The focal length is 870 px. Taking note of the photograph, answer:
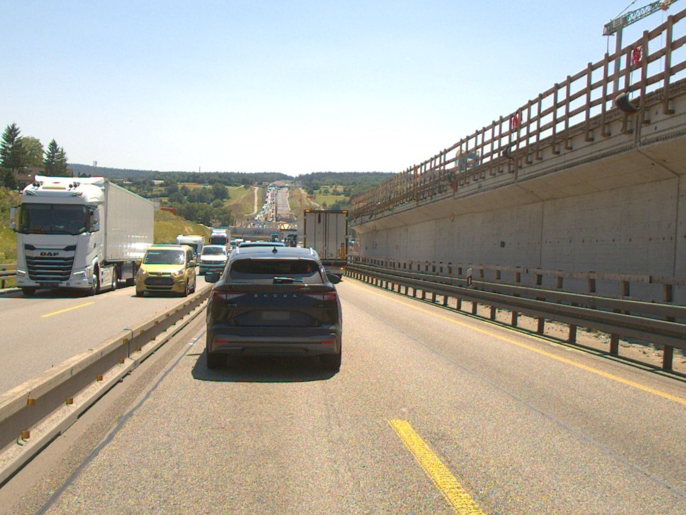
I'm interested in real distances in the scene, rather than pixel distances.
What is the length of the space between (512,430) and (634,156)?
48.6 feet

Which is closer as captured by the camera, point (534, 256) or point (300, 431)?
point (300, 431)

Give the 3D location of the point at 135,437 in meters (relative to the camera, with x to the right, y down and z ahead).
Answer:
(-1.73, 1.43, 7.15)

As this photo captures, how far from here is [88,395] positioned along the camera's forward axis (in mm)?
8425

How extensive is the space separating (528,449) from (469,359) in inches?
241

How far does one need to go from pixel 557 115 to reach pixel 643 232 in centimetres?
493

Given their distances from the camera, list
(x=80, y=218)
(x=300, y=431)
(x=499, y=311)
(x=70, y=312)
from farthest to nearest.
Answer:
(x=80, y=218) → (x=499, y=311) → (x=70, y=312) → (x=300, y=431)

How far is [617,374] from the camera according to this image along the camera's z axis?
11.8m

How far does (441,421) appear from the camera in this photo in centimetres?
810

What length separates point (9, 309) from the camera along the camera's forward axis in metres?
22.0

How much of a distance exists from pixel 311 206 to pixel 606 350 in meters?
37.6

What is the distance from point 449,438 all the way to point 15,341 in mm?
9607

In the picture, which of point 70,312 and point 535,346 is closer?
point 535,346

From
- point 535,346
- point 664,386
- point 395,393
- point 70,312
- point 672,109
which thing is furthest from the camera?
point 70,312

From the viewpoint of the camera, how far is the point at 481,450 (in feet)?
23.3

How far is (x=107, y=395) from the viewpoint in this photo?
921cm

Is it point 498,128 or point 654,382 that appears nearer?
point 654,382

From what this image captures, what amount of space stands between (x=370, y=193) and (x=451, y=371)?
60.8m

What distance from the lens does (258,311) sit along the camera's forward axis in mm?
10313

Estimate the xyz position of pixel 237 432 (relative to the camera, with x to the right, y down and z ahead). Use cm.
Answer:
(-90, 143, 739)

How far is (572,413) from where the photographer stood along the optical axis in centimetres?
867

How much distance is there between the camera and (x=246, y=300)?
34.9 ft

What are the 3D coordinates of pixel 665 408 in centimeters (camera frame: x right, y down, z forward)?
(334, 149, 923)
